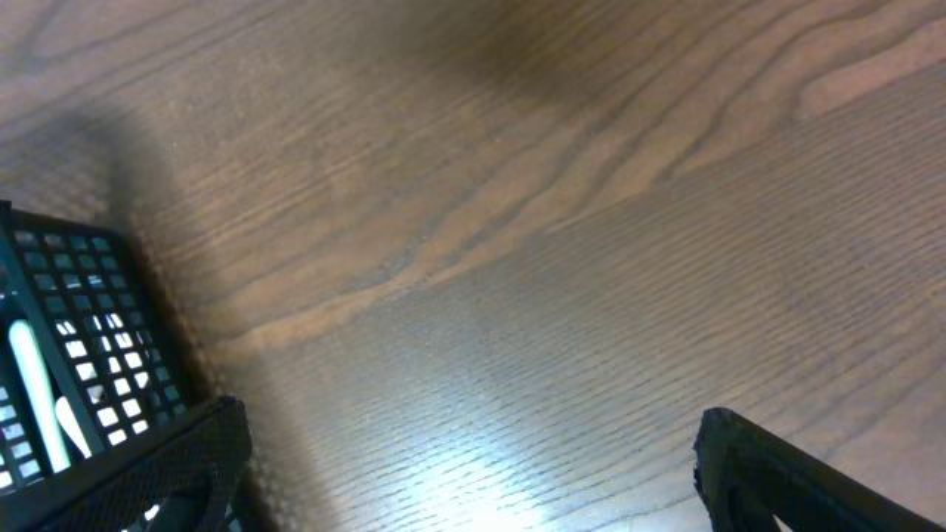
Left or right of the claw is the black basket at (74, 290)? Left, no doubt.
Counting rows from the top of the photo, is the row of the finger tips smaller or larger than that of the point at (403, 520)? The row number is smaller for the finger tips.
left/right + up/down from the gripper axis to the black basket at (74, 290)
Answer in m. You'd move 0.202 m left and 0.041 m down.
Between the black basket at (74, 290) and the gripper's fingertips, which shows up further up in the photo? In the photo, the black basket at (74, 290) appears further up.
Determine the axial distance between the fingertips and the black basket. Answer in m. About 0.141 m along the axis.
